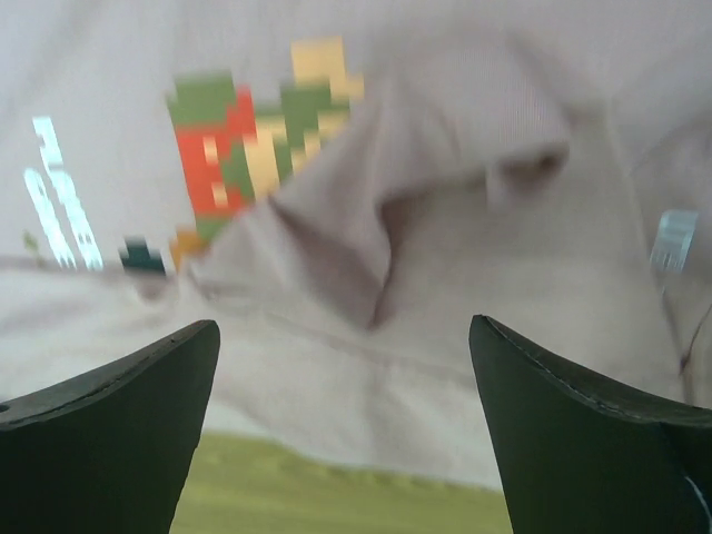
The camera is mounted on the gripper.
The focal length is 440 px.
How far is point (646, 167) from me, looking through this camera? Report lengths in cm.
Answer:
15.4
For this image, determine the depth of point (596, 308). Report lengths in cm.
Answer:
18.1
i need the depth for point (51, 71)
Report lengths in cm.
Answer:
20.3
